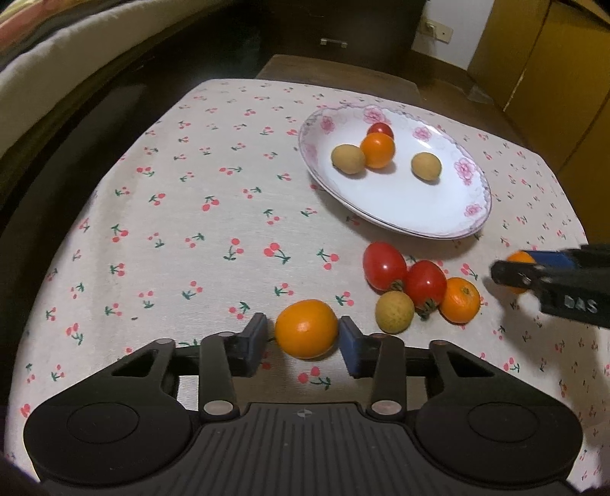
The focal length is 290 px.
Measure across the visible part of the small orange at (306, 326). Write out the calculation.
Actual size ≈ 3.1 cm
Edges: (306, 300), (306, 358)
Size in the image = 358 - 300 = 58 px
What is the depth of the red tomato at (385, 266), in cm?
19.3
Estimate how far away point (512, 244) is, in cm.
23.6
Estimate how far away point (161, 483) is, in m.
0.034
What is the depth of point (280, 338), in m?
0.144
